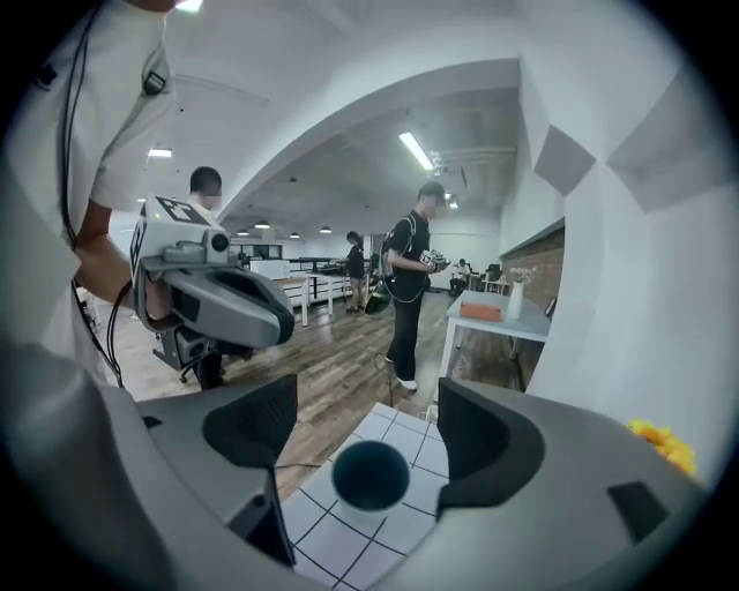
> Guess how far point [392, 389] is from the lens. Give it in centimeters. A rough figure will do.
146 cm
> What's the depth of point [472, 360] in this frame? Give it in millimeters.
1896 mm
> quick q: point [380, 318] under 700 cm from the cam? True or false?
true
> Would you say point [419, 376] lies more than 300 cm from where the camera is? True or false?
false
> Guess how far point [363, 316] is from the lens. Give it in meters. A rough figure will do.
3.24 m
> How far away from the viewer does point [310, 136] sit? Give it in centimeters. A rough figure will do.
120 cm
